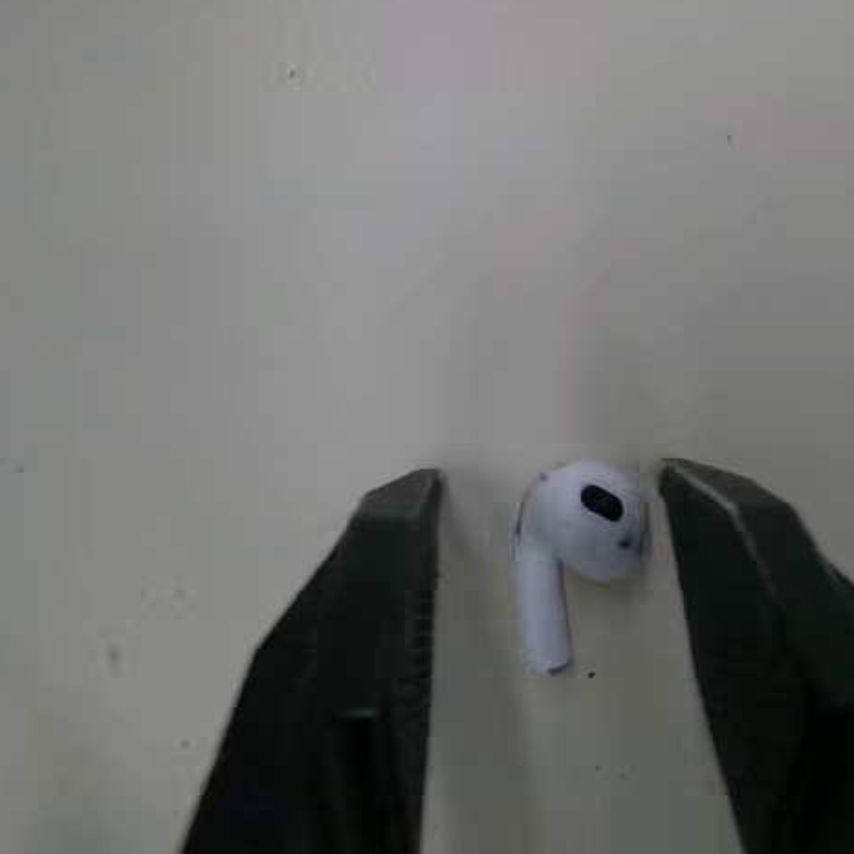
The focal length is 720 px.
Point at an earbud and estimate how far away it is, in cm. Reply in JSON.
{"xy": [585, 514], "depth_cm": 9.6}
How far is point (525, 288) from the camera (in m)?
0.102
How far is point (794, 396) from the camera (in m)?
0.101
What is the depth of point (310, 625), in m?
0.069
